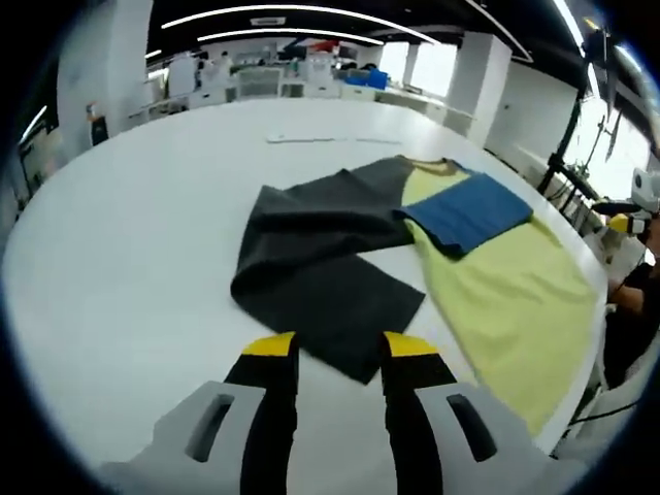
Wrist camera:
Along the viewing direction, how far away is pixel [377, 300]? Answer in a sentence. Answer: It's 16 cm away.
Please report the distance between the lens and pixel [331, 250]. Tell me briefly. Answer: Depth: 19 cm.
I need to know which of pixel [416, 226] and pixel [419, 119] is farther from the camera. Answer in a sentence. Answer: It's pixel [419, 119].
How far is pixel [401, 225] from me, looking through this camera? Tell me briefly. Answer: Close to 22 cm.
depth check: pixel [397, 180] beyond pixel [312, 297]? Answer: yes
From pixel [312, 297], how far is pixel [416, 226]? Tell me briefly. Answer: Approximately 13 cm.
